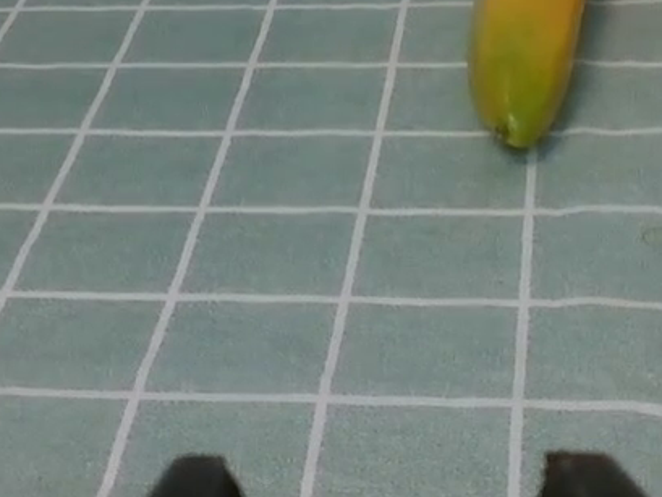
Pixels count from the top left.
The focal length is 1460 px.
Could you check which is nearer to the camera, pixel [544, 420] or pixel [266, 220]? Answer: pixel [544, 420]
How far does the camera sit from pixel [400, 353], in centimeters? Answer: 36.6
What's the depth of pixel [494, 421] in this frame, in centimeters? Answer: 34.5
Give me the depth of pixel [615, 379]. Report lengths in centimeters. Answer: 35.1
